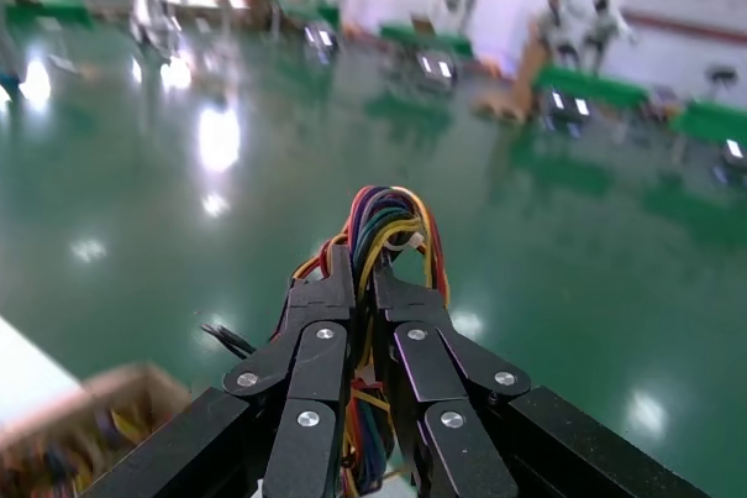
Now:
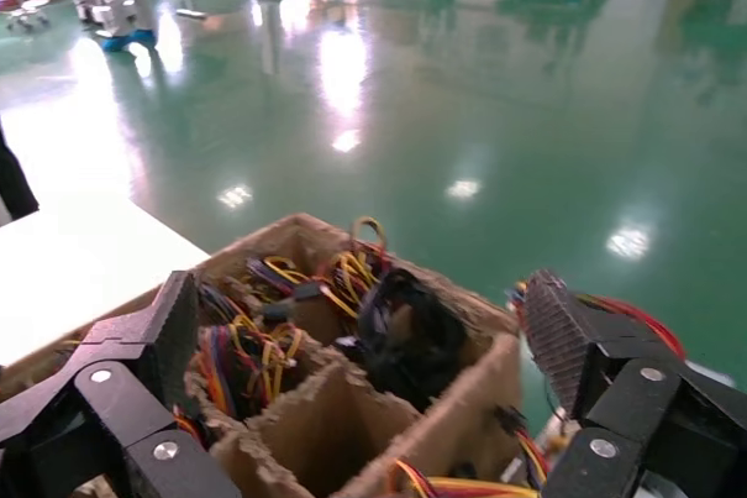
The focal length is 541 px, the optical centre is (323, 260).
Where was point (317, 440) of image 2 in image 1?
out of view
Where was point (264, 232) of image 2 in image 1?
[116, 376]
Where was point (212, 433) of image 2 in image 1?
out of view
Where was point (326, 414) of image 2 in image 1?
out of view
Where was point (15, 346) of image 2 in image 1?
out of view
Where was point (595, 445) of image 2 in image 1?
on the gripper
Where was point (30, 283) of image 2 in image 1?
out of view
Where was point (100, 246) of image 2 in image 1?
out of view
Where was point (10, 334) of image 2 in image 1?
out of view
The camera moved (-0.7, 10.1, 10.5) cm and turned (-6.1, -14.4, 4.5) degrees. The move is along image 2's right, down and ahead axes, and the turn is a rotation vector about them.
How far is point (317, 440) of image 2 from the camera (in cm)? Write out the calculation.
Same point in image 1: out of view, so can't triangulate
Depth: about 41.0 cm
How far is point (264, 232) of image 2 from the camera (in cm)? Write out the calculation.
Same point in image 1: (116, 376)
Lens distortion: small
Without the rotation = (116, 376) rotated by (6.1, 14.4, -4.5) degrees = (270, 321)
Disparity in y = 321 - 232 = 89 px
Pixels from centre = 321 - 260 = 61 px
Depth = (focal length * move down - pixels from centre * move ahead) / disparity = (541 * 10.1 - 61 * 10.5) / 89 = (5464.1 - 640.5) / 89 = 4823.6 / 89 = 54.2 cm
